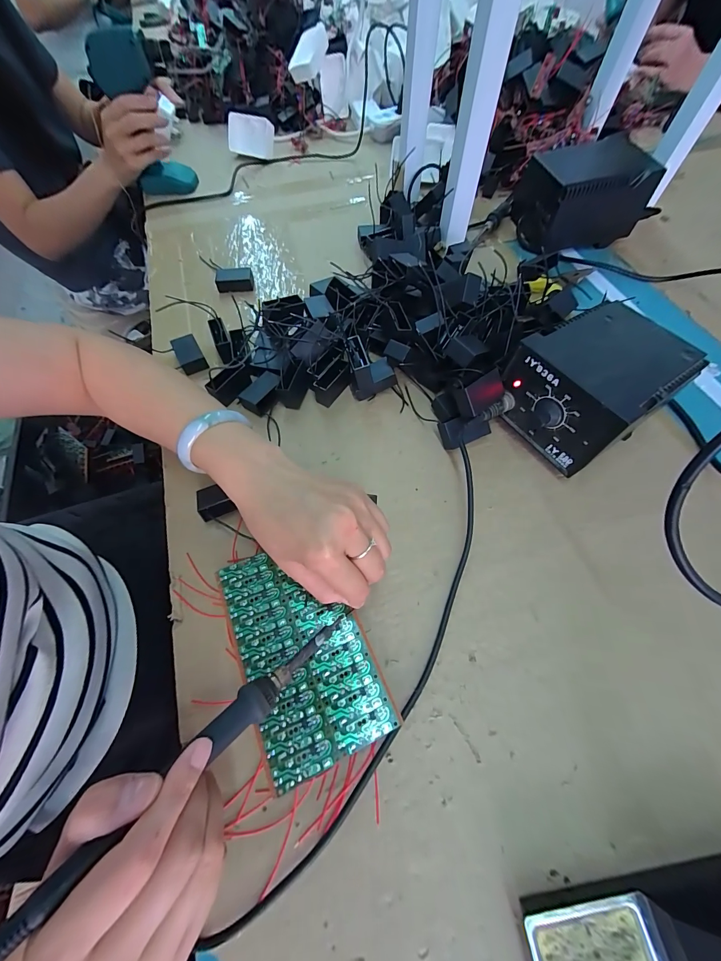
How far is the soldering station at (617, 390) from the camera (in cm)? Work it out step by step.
Endpoints: (518, 434), (656, 323)
Physical span ~ 17.4 cm
Span in pixels = sqrt((656 - 518)**2 + (434 - 323)**2) = 177 px
Focal length ~ 330 px
Depth = focal length * physical span / span in pixels = 330 * 17.4 / 177 = 32.4 cm
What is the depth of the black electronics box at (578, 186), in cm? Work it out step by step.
Endpoints: (512, 194), (653, 194)
Physical span ~ 20.9 cm
Span in pixels = 653 - 512 = 141 px
Depth = focal length * physical span / span in pixels = 330 * 20.9 / 141 = 48.9 cm
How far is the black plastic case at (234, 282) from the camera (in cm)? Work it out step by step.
Endpoints: (214, 281), (254, 279)
Physical span ~ 5.5 cm
Span in pixels = sqrt((254 - 214)**2 + (281 - 279)**2) = 40 px
Depth = focal length * physical span / span in pixels = 330 * 5.5 / 40 = 45.4 cm
